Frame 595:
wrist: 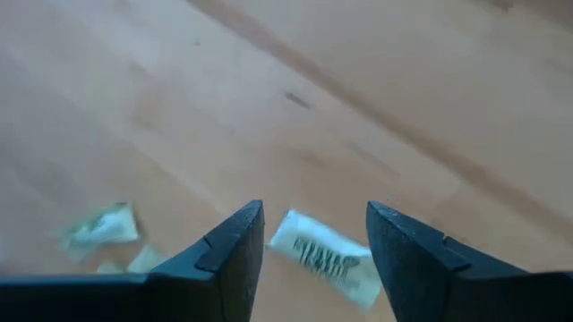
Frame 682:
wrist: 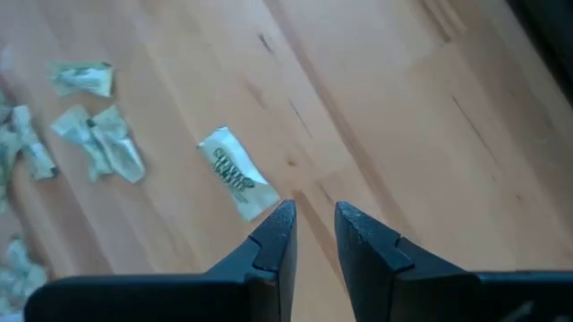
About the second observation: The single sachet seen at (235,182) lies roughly 0.092 metres from the fingertips.
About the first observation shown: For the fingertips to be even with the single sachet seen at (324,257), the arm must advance 0.025 metres.
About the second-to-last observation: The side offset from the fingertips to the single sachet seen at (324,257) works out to 0.006 metres to the right.
